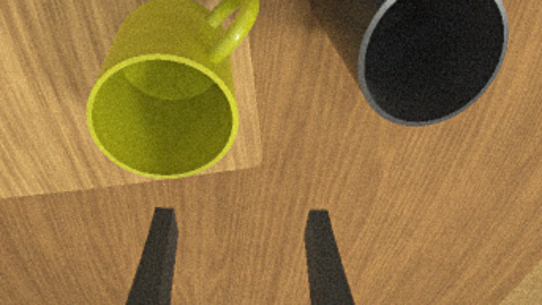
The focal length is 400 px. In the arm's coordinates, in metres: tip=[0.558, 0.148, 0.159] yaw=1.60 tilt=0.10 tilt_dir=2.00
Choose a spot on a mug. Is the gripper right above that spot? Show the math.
Mug: pixel (171, 97)
Going straight down, the gripper lands at: (224, 55)
Gap right in the image: about -0.039 m
Gap up in the image: about -0.070 m
Image right, in the arm's axes = (cos(yaw), sin(yaw)) = (cos(1.60), sin(1.60)) = (-0.029, 1.000)
Image up, in the arm's axes = (-sin(yaw), cos(yaw)) = (-1.000, -0.029)
Move = gap right * image right + gap up * image up = -0.039 * (-0.029, 1.000) + (-0.070) * (-1.000, -0.029) = (0.071, -0.037) m
Goal = tip + move = (0.558, 0.148) + (0.071, -0.037) = (0.629, 0.111) m
Length of the move = sqrt(0.071^2 + (-0.037)^2) = 0.080 m
Lined up (within 0.02 m)? 0.080 >= 0.02, so no
